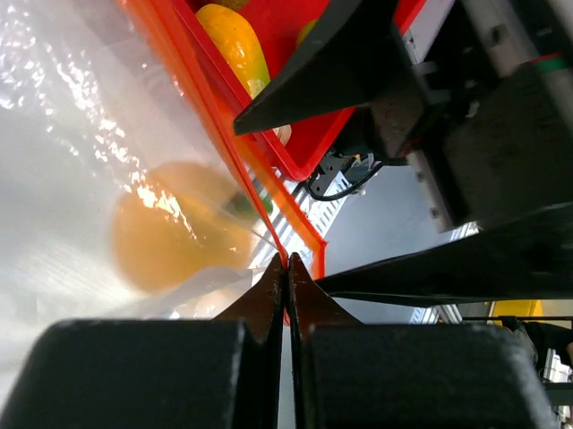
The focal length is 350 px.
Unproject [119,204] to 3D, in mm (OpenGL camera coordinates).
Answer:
(-151, 12, -309)

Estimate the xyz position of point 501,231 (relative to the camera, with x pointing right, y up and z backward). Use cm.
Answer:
(6.8, -0.5, -11.1)

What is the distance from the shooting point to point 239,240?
1.351 ft

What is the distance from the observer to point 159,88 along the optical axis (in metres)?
0.325

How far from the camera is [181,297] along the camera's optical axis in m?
0.357

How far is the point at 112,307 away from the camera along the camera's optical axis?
1.014 ft

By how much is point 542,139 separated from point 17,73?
1.052ft

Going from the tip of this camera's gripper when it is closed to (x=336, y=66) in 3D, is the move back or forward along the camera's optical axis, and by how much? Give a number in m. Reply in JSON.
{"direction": "forward", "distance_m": 0.026}

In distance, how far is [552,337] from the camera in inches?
83.56

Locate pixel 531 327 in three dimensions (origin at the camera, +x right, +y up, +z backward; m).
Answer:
(1.580, -0.722, -2.262)

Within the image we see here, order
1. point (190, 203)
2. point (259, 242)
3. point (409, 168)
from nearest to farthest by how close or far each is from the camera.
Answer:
point (190, 203) → point (259, 242) → point (409, 168)

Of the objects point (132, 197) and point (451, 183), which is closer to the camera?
point (451, 183)

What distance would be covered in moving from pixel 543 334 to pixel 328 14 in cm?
268.0

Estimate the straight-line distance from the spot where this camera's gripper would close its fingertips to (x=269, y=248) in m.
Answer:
0.288

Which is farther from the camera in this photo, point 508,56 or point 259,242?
point 259,242

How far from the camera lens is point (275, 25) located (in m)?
0.415

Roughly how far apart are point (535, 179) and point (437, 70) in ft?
0.229

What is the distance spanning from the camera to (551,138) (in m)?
0.106

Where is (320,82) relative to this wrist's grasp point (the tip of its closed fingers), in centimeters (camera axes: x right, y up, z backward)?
(1.8, 8.9, -3.4)

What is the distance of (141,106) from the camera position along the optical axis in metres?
0.315

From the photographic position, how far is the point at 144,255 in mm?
329

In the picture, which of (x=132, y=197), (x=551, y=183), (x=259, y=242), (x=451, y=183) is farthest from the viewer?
(x=259, y=242)

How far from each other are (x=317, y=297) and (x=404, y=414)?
0.220ft

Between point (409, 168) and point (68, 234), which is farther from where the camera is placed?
point (409, 168)

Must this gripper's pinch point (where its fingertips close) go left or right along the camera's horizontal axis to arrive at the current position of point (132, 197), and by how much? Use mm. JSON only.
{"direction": "left", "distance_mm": 141}

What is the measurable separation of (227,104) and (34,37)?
148 millimetres

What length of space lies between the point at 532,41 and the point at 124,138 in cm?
29.7
